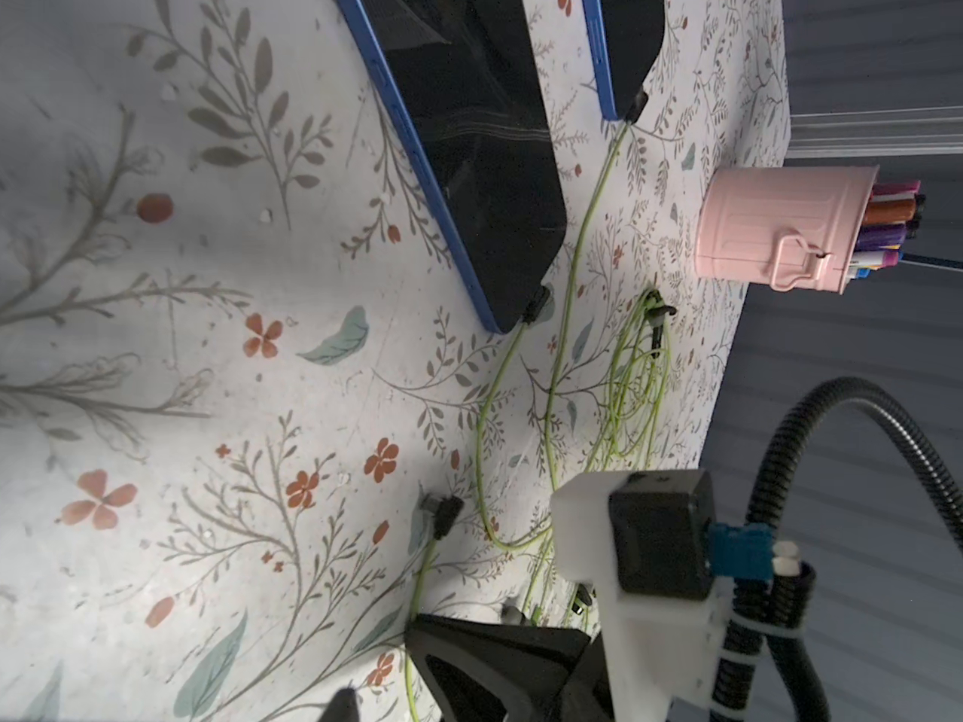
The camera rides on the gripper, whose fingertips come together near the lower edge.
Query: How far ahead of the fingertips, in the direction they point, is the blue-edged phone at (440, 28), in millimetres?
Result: 128 millimetres.
